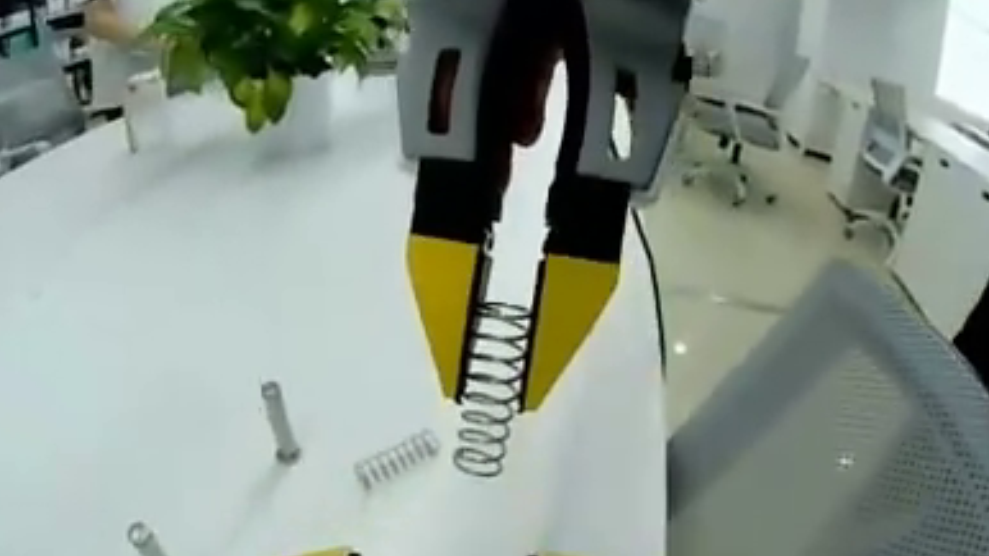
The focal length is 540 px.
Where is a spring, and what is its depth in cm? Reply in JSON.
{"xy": [418, 449], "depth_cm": 31.6}
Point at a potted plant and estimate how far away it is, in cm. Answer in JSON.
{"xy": [252, 26], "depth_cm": 61.3}
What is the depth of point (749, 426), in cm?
28.4
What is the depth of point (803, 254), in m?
2.238
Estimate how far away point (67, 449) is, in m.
0.297
